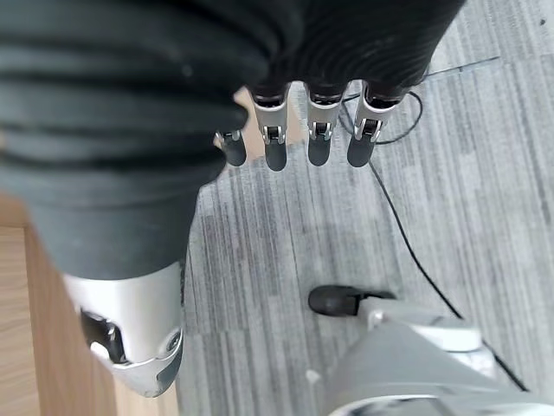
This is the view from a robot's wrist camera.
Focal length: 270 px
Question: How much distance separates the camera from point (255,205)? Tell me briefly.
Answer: About 63.9 cm.

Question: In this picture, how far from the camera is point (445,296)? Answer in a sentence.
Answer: The camera is 53.6 cm from point (445,296).

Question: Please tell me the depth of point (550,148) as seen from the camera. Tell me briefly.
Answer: About 50.9 cm.

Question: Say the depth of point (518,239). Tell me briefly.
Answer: 51.3 cm, roughly.

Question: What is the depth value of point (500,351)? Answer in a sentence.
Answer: It's roughly 50.9 cm from the lens.

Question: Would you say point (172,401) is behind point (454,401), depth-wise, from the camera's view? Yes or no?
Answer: yes

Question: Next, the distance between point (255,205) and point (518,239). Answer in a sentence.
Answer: I'd say 51.6 cm.

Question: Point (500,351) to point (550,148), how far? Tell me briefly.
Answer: About 39.0 cm apart.

